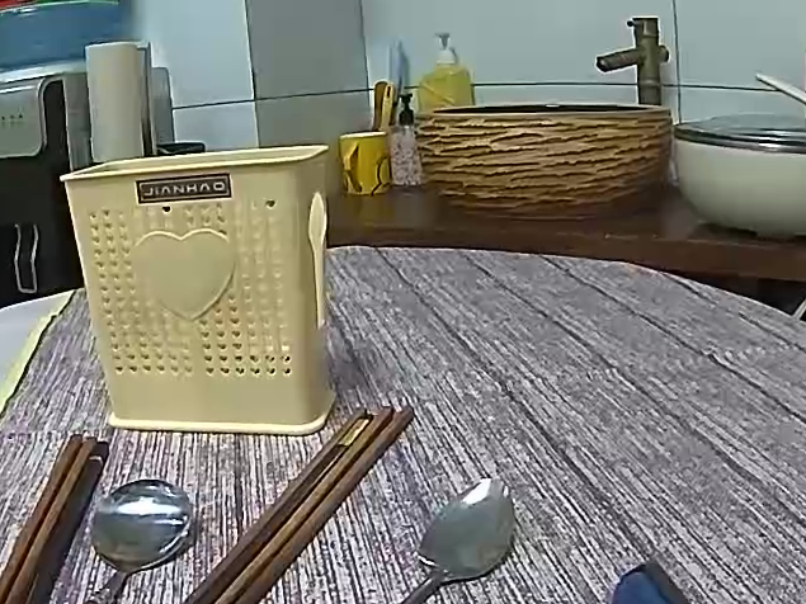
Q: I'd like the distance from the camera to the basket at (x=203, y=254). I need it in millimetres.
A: 408
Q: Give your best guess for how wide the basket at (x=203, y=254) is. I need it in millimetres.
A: 134
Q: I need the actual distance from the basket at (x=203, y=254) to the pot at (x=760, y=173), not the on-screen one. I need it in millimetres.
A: 686
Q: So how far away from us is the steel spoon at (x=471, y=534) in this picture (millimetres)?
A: 299
